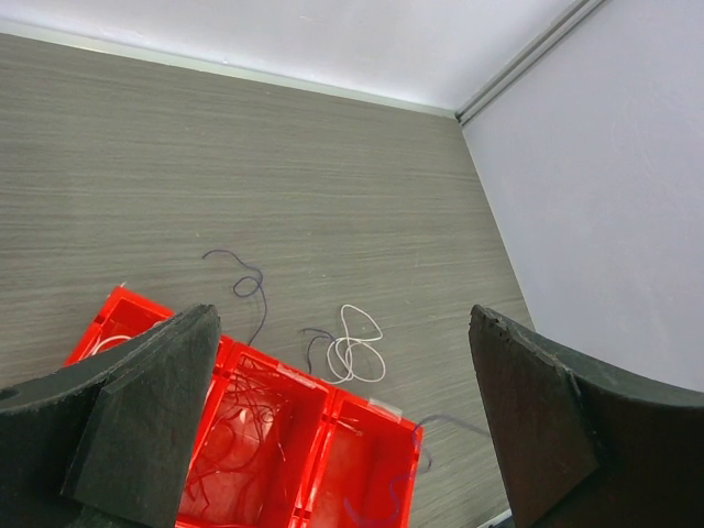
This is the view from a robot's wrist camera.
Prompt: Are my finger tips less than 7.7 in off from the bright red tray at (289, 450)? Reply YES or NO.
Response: NO

